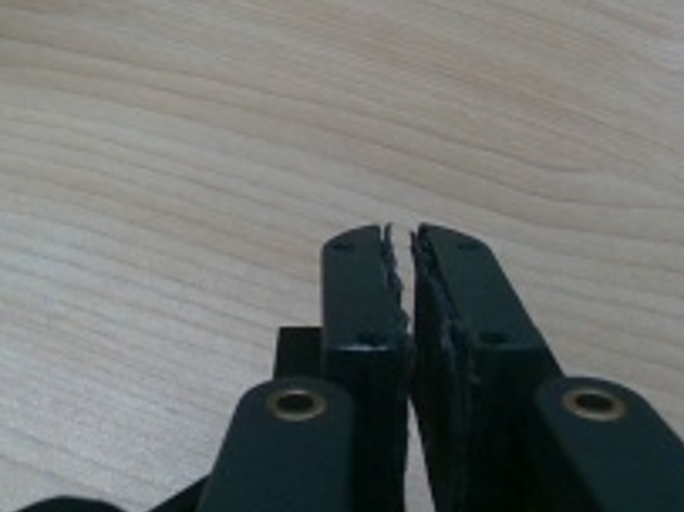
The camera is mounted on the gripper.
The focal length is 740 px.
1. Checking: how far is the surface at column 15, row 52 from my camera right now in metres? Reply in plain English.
It's about 0.204 m away.
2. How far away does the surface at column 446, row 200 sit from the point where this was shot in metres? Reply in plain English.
It's about 0.182 m away.
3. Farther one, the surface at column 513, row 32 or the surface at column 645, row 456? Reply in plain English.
The surface at column 513, row 32 is more distant.
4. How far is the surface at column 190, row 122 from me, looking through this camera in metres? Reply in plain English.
Roughly 0.192 m from the viewpoint.
